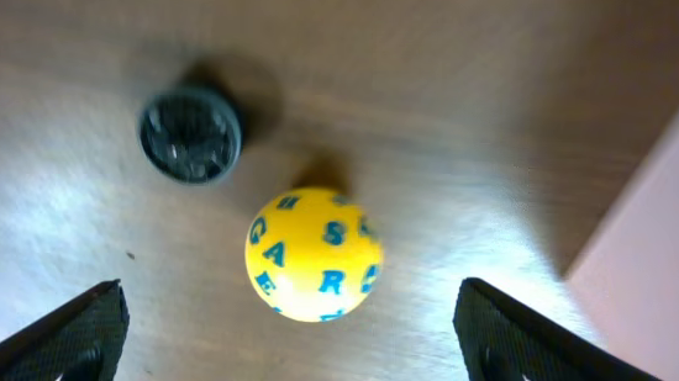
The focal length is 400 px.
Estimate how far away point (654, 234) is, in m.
0.216
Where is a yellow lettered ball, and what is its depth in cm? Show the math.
Pixel: (312, 243)
Edges: (265, 207), (359, 301)
Size in pixels = √((359 - 265)² + (301 - 207)²) = 133 px
True size ≈ 6.1 cm
Distance = focal length × true size / size in pixels = 400 × 6.1 / 133 = 18.3 cm
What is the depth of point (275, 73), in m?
0.201
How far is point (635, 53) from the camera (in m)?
0.180
